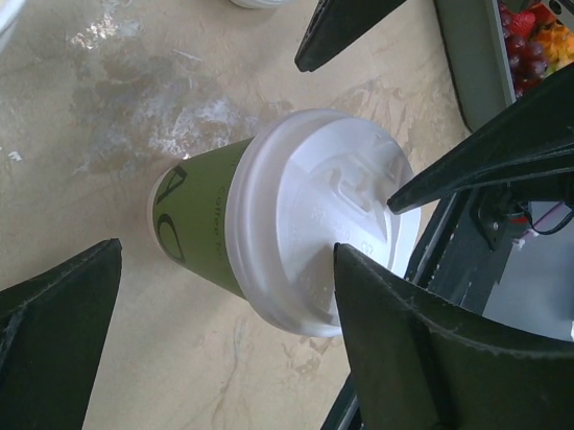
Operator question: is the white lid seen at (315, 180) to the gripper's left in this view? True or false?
False
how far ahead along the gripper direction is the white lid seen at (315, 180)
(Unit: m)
The white lid seen at (315, 180) is 0.015 metres ahead.
